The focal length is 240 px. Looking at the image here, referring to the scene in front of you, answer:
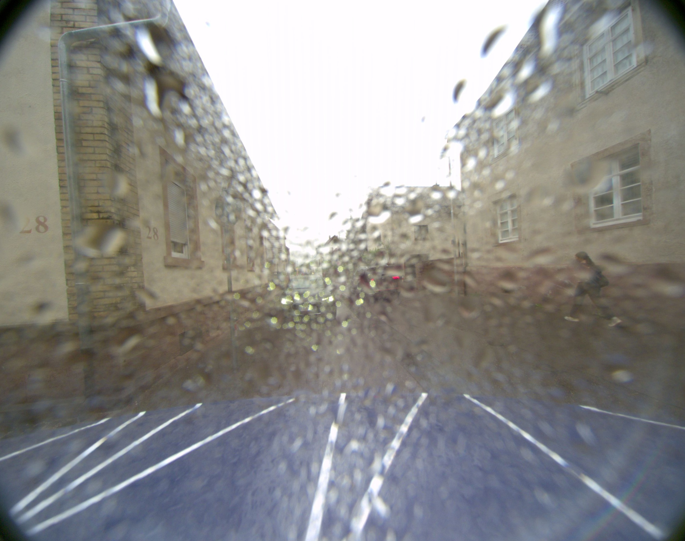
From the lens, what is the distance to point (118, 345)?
3.03 meters

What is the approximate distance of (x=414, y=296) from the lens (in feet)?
39.9

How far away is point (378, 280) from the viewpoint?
32.7ft

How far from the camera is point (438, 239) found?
21.3m

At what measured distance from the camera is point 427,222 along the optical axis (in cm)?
2111

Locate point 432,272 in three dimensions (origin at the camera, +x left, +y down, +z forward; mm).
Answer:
(-4708, -19, 12764)

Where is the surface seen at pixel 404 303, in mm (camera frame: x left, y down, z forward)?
(-2658, 1308, 10541)

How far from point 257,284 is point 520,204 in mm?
10576

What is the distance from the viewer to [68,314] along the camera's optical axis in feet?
8.91

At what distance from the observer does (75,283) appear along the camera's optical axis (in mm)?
2800

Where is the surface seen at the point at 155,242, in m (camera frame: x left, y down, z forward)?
(3.09, -0.50, 3.94)

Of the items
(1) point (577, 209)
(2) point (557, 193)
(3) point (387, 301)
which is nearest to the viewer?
(1) point (577, 209)

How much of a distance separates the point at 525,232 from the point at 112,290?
9.44m

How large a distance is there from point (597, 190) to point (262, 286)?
12487mm

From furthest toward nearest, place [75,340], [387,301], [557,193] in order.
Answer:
[387,301] > [557,193] > [75,340]

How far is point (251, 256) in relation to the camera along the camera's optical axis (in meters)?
10.7

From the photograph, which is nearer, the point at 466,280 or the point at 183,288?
the point at 183,288

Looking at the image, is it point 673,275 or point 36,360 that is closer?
point 36,360

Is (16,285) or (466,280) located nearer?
(16,285)

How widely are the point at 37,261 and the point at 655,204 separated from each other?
31.2ft

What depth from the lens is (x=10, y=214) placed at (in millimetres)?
2780

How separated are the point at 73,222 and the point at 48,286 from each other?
0.80 meters

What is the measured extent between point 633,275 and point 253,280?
1130cm
